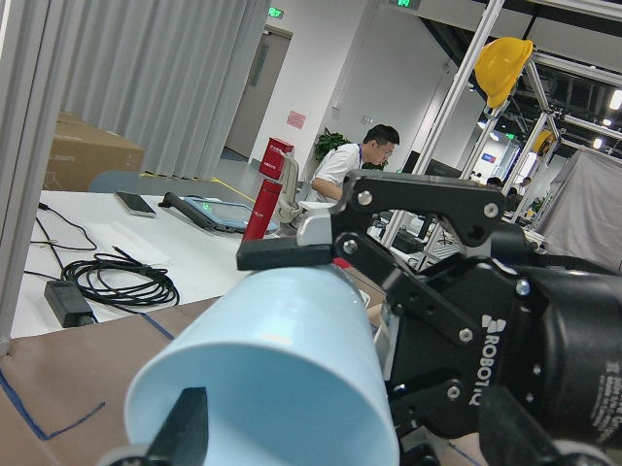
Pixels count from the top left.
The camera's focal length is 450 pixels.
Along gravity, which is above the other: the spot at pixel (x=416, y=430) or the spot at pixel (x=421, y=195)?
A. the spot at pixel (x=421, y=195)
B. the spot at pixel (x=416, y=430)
A

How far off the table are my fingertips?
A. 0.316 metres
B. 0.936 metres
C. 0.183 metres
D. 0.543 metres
A

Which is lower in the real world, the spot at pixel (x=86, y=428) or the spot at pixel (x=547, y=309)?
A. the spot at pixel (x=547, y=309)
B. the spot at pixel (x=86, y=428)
B

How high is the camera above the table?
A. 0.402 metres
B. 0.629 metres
A

